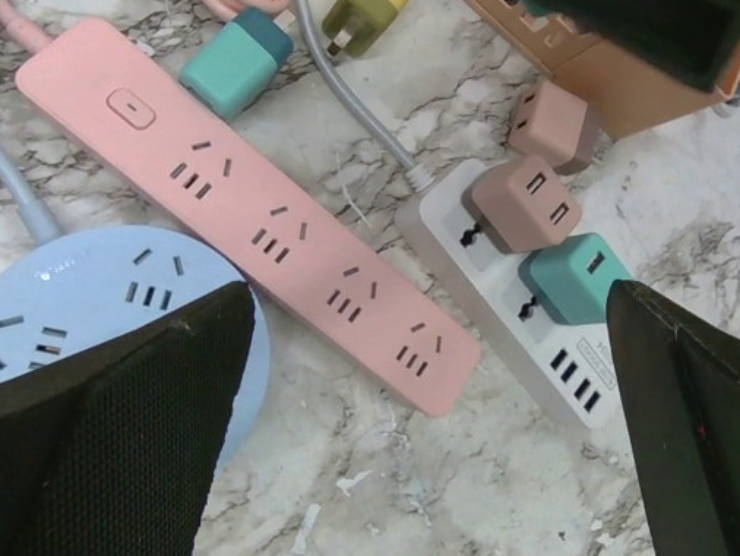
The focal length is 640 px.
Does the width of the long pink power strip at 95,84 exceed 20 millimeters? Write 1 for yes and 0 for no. 1
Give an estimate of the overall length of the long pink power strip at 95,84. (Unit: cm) 22.9 centimeters
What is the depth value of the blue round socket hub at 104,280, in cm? 24.0 centimeters
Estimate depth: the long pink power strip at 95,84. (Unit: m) 0.250 meters
